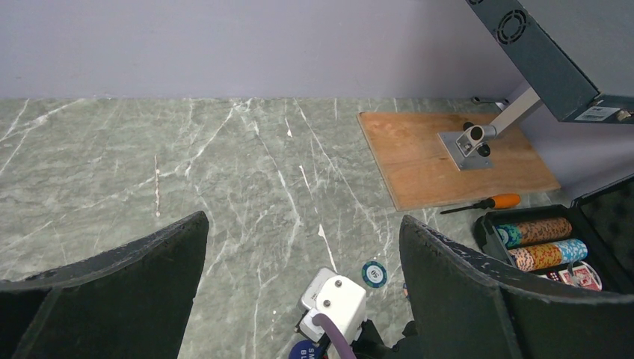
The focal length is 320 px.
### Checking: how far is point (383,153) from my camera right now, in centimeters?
Around 61.5cm.

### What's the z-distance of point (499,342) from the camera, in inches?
Roughly 2.6in.

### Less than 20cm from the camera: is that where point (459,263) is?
Yes.

